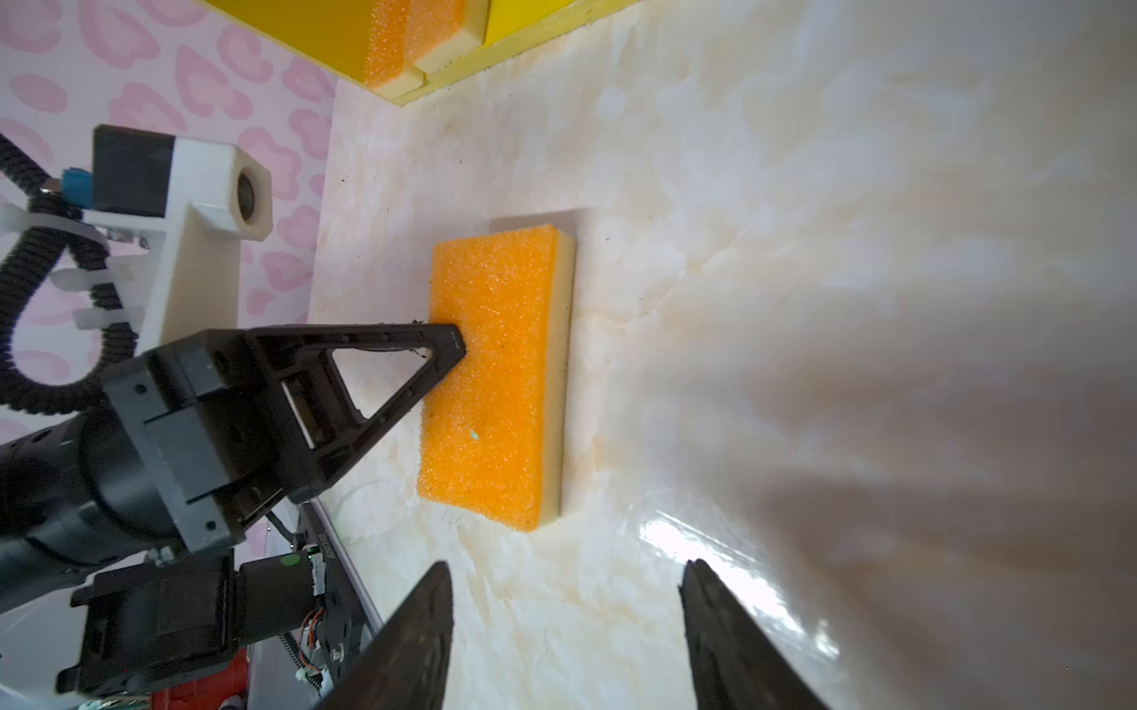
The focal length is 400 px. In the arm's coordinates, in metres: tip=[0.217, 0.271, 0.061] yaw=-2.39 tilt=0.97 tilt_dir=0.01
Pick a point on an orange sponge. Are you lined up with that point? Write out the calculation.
Orange sponge: at (499, 277)
Going straight down, the gripper lands at: (681, 535)
Gap right in the picture ~ -0.071 m
Gap up in the picture ~ 0.094 m
Picture right, in the arm's axes = (cos(yaw), sin(yaw)) = (cos(-2.39), sin(-2.39)) = (-0.731, -0.683)
Picture up, in the arm's axes = (-sin(yaw), cos(yaw)) = (0.683, -0.731)
Move = gap right * picture right + gap up * picture up = -0.071 * (-0.731, -0.683) + 0.094 * (0.683, -0.731) = (0.116, -0.020) m
Target = tip + move = (0.217, 0.271) + (0.116, -0.020) = (0.333, 0.251) m
Distance to move = sqrt(0.116**2 + (-0.020)**2) = 0.118 m
Lined up (within 0.02 m)? 0.118 >= 0.02, so no
